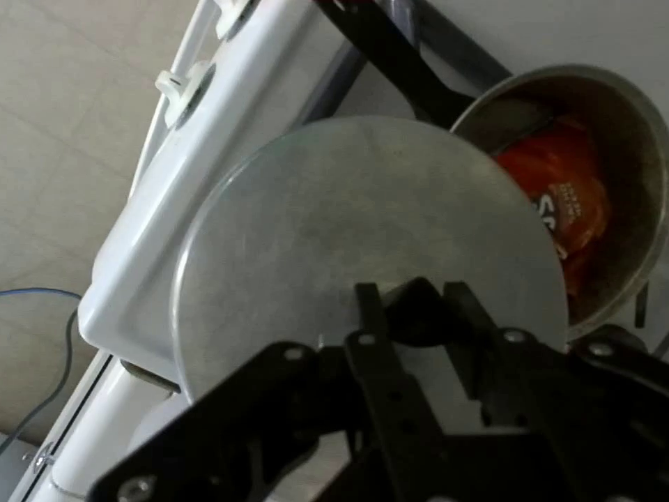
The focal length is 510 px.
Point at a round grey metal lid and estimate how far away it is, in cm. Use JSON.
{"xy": [366, 201], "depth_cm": 18.7}
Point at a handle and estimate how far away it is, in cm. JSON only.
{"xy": [364, 26], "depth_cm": 24.9}
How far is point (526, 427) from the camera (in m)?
0.096
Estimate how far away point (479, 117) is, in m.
0.280
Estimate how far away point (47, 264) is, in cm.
122.4
